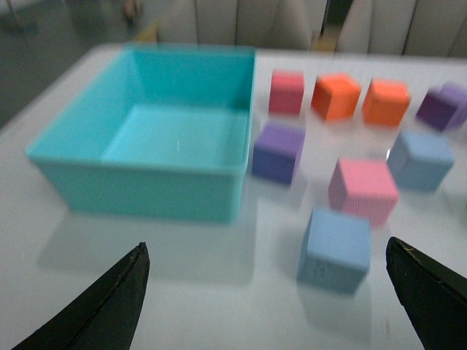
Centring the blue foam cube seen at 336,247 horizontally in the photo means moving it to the left.
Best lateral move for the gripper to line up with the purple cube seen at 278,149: right.
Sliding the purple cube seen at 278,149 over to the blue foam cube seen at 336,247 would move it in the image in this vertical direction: down.
